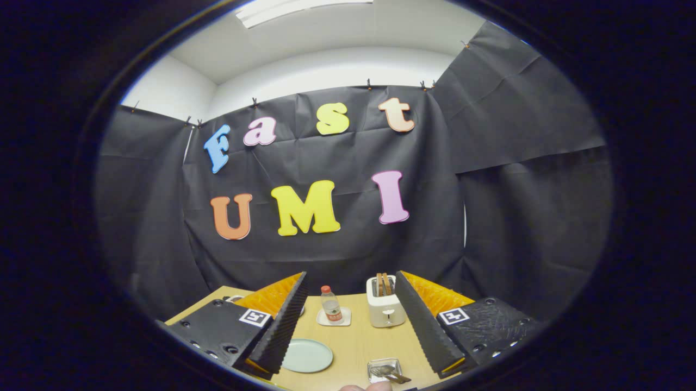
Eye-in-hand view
[request] depth from camera for the white toaster
[reply] About 43.0cm
[request] Estimate the camera's range to point [446, 159].
[reply] About 85.1cm
